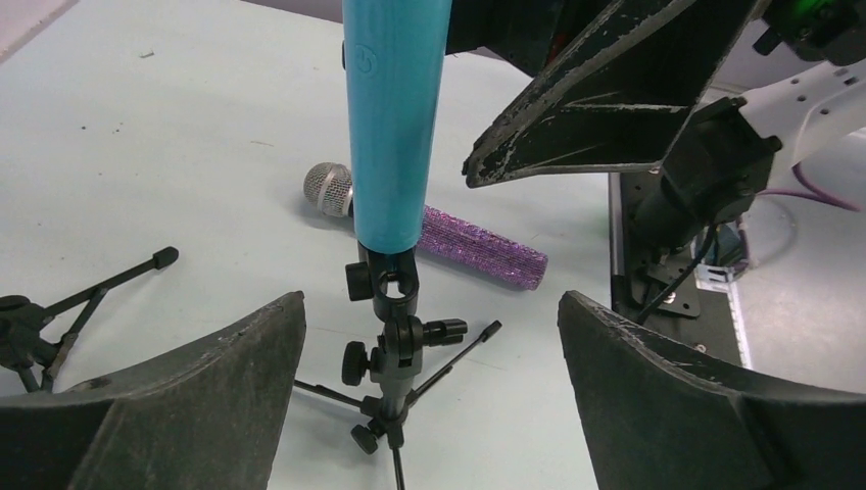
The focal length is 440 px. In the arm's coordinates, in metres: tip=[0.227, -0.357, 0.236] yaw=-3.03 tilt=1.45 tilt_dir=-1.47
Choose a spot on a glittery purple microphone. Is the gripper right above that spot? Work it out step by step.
Glittery purple microphone: pixel (459, 240)
Spot straight below the gripper: (421, 347)
Gap right in the picture: about 0.043 m
Gap up in the picture: about 0.160 m
Picture right, in the arm's axes = (cos(yaw), sin(yaw)) = (cos(-3.03), sin(-3.03)) = (-0.994, -0.111)
Picture up, in the arm's axes = (-sin(yaw), cos(yaw)) = (0.111, -0.994)
Move = gap right * picture right + gap up * picture up = 0.043 * (-0.994, -0.111) + 0.160 * (0.111, -0.994) = (-0.025, -0.164) m
Target = tip + move = (0.227, -0.357) + (-0.025, -0.164) = (0.202, -0.521) m
Length of the move = sqrt((-0.025)^2 + (-0.164)^2) = 0.166 m
Lined up (within 0.02 m)? 0.166 >= 0.02, so no
